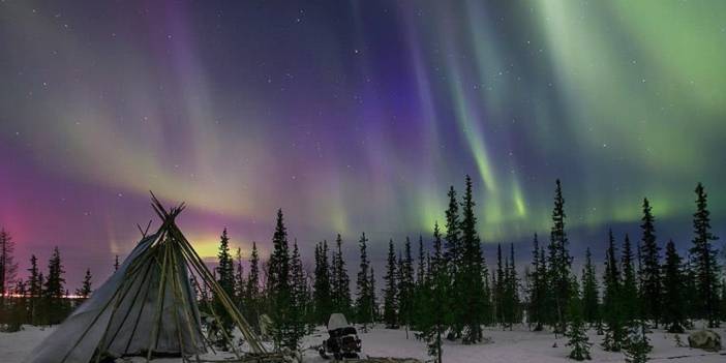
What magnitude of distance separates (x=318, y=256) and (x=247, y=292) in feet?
33.2

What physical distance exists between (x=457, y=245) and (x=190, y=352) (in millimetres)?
30196

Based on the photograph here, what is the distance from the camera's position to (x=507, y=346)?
3209 cm

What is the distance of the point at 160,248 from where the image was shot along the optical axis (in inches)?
540

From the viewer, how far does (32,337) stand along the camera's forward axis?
2600cm

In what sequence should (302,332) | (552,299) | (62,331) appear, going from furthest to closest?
(552,299)
(302,332)
(62,331)

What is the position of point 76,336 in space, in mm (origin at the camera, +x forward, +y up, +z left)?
(11180, -3683, 6813)

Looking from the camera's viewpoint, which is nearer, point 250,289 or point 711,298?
point 711,298

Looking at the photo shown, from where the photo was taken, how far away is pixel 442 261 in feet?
136

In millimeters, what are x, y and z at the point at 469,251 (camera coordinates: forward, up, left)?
(40188, -6001, -9046)

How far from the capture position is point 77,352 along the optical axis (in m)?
11.0

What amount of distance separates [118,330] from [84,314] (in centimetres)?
121

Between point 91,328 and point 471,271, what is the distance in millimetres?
31379

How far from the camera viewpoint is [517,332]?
48781 mm

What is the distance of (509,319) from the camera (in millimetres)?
57094

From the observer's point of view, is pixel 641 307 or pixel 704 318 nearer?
pixel 641 307

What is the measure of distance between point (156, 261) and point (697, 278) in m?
51.4

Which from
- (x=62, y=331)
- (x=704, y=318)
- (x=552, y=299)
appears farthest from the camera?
(x=704, y=318)

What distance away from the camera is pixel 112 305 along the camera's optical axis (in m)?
12.1

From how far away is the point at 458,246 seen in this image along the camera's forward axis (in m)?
40.8

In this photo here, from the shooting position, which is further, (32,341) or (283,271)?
(283,271)

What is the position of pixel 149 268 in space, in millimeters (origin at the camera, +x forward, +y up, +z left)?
(13500, -2490, 6122)

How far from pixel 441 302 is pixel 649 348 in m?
14.3
